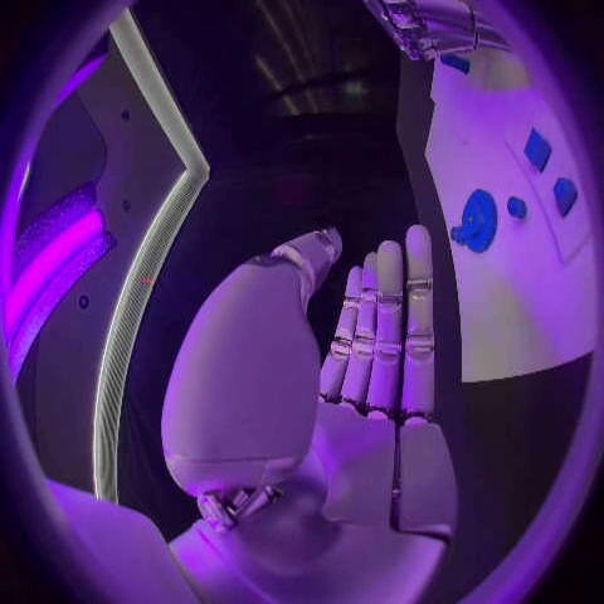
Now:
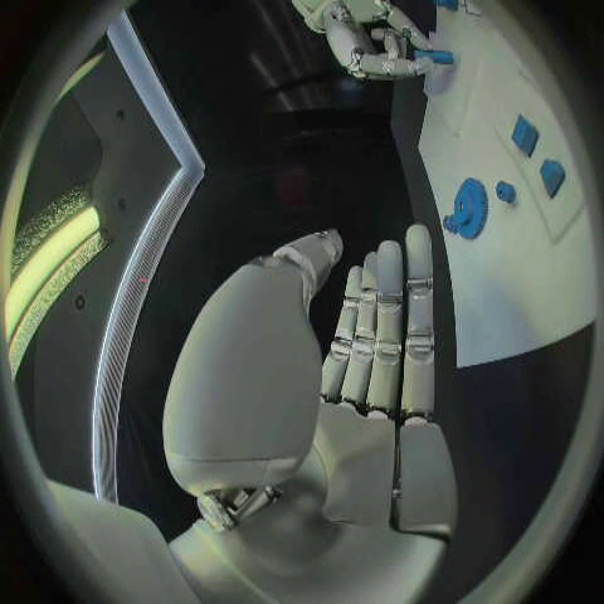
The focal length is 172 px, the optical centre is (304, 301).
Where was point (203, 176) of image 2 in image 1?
[208, 178]
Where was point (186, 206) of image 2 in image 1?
[191, 208]
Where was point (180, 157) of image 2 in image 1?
[185, 159]
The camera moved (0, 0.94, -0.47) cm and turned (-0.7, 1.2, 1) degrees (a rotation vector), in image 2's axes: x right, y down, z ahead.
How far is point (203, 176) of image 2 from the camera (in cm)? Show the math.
Match in image 1: (208, 178)
Lens distortion: too large to triangulate
Depth ≈ 109.1 cm
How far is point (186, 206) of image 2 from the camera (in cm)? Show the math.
Match in image 1: (191, 208)
Lens distortion: too large to triangulate
Depth ≈ 103.1 cm
